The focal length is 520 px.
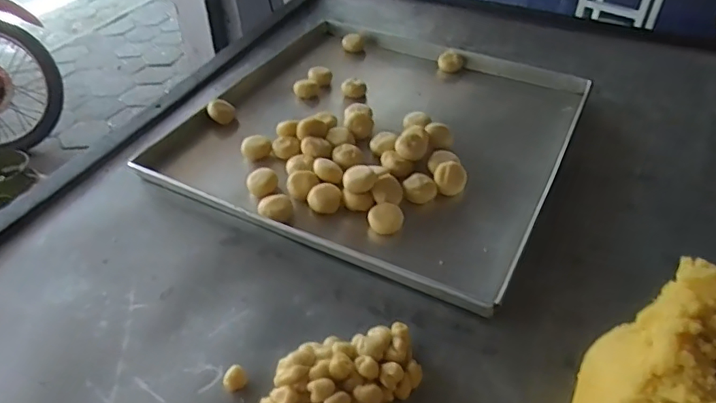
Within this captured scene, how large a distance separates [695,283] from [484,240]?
284 mm

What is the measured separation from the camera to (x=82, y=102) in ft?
7.287

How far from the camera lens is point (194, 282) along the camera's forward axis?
0.569 m

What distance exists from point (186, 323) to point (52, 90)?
6.019ft

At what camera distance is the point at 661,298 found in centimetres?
35.3

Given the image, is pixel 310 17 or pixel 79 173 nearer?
pixel 79 173

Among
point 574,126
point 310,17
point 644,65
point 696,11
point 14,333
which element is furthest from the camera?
point 696,11

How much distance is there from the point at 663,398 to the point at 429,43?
786mm

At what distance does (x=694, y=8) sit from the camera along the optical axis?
2156mm

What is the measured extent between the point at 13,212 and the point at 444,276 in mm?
531

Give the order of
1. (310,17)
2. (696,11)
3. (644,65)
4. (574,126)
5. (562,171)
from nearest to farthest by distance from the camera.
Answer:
1. (562,171)
2. (574,126)
3. (644,65)
4. (310,17)
5. (696,11)

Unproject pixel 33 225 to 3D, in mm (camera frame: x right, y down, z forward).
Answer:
(-396, 29, 630)

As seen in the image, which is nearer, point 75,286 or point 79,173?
point 75,286

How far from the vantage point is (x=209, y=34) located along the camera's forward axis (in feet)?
5.728

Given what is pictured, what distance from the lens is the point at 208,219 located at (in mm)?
636

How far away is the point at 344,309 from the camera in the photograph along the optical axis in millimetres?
548

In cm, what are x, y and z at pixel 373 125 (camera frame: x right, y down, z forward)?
(2.3, -11.1, 75.5)

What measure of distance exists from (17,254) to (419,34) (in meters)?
0.766

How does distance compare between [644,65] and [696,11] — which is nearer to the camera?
[644,65]

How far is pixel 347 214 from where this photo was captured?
646 millimetres

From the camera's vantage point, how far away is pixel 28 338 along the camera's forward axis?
0.517 meters

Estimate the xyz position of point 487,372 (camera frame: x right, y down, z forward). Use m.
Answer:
(0.123, 0.162, 0.492)

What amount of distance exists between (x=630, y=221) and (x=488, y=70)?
38.1 cm
